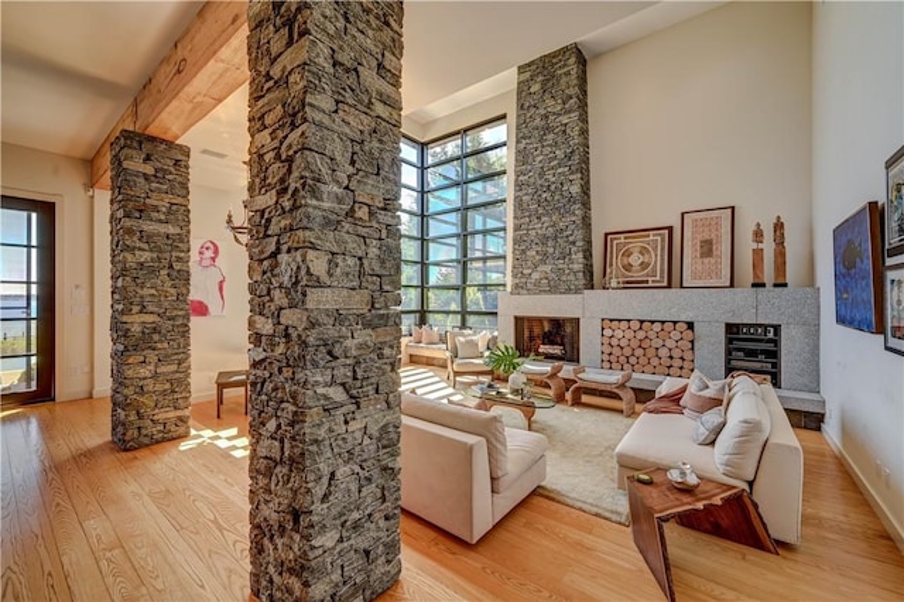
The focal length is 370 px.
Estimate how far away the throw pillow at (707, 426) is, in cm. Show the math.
Edges: (709, 410), (709, 445)
Real span: about 24.1 cm
Span in pixels = 445 - 410 = 35 px
Distance from the camera = focal length * real span / span in pixels = 370 * 24.1 / 35 = 254.8 cm
